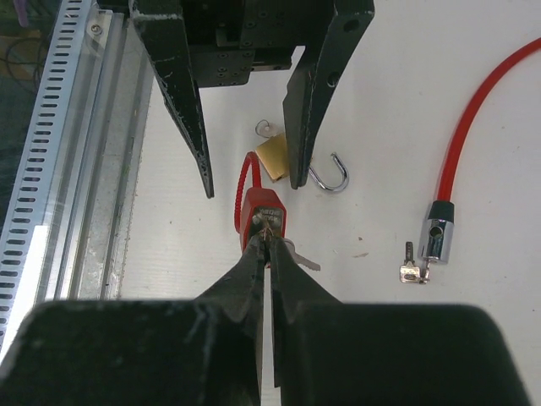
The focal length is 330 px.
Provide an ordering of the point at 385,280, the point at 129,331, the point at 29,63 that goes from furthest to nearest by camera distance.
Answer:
1. the point at 29,63
2. the point at 385,280
3. the point at 129,331

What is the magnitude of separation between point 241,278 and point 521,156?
1.285 feet

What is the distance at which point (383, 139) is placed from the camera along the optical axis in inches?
14.07

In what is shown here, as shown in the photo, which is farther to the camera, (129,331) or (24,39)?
(24,39)

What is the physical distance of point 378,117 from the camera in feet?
1.193

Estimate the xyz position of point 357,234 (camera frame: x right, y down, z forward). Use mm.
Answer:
(86, 29, 332)

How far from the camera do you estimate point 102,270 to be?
0.322 meters

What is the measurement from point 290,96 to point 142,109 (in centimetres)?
21.2

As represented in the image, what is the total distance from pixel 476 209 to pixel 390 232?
9.6cm

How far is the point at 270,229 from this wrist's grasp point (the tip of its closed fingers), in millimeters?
7

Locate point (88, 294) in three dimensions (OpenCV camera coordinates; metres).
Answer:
(-0.178, 0.086, 0.316)

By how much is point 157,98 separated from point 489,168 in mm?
370

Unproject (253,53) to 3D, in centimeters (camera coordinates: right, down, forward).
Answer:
(-1.1, -9.1, 19.6)

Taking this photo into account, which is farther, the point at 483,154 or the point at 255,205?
the point at 483,154

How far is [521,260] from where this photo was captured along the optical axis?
1.074 feet

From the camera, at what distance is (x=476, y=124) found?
0.364m

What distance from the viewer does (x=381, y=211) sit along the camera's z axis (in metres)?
0.338

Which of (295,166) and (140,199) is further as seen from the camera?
(140,199)

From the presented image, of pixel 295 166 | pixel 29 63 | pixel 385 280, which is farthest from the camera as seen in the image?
pixel 29 63

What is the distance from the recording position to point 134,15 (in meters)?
0.133

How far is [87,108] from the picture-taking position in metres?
0.363

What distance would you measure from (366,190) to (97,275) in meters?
0.283

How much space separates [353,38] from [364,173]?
0.653 ft

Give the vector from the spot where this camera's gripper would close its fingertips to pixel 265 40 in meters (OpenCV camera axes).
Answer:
(-0.002, -0.109, 0.031)

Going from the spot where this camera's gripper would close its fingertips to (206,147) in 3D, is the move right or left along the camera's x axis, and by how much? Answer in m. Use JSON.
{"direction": "left", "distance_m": 0.038}

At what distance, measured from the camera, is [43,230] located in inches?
12.94

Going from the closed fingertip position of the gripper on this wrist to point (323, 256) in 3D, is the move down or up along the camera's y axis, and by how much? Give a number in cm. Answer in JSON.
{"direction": "down", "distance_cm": 3.3}
